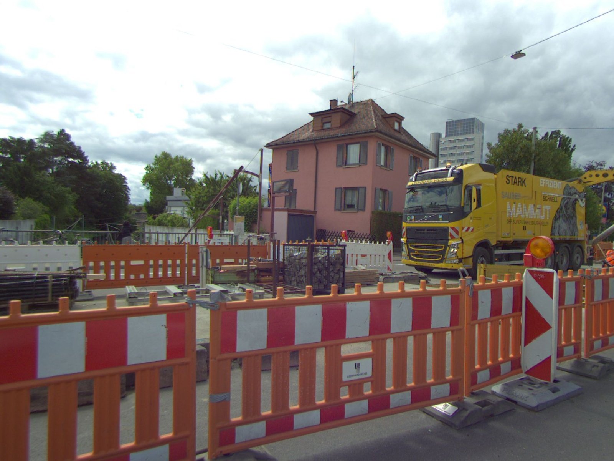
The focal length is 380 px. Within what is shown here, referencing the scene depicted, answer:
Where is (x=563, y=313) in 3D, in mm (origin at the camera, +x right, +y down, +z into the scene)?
(2841, 885, 4254)

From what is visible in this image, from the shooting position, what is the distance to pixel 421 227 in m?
12.9

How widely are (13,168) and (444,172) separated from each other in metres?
60.1

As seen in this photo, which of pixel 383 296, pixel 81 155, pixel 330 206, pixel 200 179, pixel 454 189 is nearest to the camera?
pixel 383 296

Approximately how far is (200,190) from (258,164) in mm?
15247

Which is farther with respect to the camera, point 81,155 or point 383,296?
point 81,155

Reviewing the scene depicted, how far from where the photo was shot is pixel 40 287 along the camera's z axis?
5400 millimetres

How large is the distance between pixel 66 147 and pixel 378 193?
72873 millimetres

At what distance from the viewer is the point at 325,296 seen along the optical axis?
22.9 ft

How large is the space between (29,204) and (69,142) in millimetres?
41148

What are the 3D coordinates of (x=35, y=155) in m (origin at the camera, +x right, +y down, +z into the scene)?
(-43.08, -11.49, 59.01)

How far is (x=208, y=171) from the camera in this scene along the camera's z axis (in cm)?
3254

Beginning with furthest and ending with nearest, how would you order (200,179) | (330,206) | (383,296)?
(200,179), (330,206), (383,296)

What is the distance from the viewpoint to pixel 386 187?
26.0m

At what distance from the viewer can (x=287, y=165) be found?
28.7 meters

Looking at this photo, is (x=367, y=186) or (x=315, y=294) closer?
(x=315, y=294)

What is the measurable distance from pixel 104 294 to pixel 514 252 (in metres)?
13.8

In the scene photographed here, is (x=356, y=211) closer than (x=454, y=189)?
No

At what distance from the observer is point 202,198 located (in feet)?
107

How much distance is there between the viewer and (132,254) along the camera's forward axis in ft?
27.2

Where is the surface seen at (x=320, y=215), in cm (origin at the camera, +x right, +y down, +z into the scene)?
(96, -99, 2673)

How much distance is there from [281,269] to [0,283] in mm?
4886

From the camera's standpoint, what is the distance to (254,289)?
6.60m
